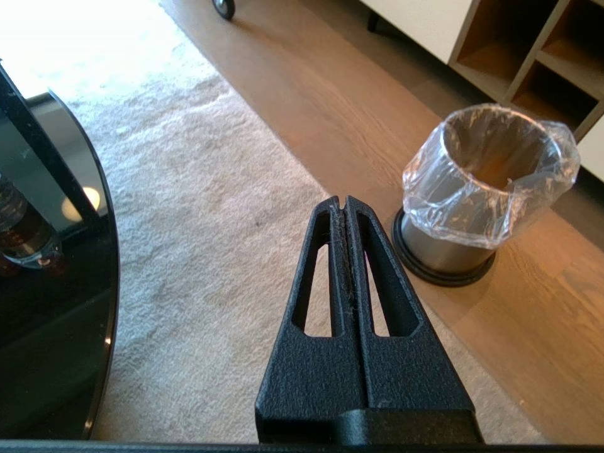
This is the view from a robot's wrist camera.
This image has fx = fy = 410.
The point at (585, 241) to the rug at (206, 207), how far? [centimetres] roughly 86.6 cm
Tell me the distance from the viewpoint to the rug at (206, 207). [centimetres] That's 94.2 cm.
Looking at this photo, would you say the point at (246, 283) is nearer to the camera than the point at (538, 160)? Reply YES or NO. NO
